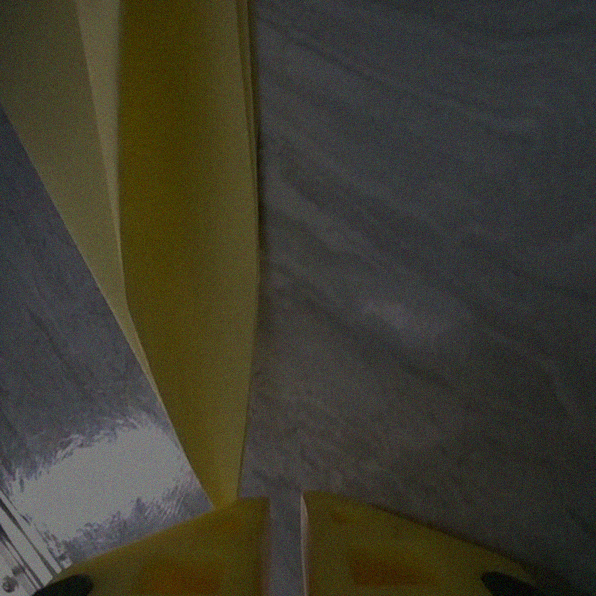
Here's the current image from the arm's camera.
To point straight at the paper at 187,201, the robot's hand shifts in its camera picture up.
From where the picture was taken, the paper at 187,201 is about nine centimetres away.
